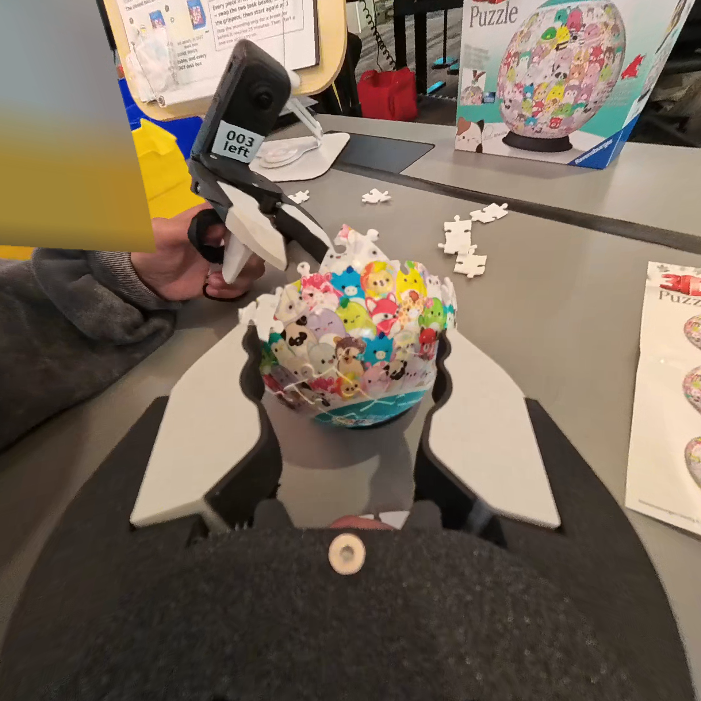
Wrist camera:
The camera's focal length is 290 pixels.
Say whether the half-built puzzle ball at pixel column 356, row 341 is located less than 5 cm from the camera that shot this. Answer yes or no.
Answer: no
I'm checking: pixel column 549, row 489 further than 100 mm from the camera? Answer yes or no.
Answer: no
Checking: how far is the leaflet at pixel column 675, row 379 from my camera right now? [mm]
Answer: I'd estimate 190 mm.
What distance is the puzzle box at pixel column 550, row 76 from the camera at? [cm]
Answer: The camera is 31.2 cm from the puzzle box at pixel column 550, row 76.
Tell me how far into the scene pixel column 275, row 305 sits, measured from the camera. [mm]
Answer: About 134 mm.
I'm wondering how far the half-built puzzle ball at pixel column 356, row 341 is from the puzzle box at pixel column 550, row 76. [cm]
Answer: It's about 40.4 cm.
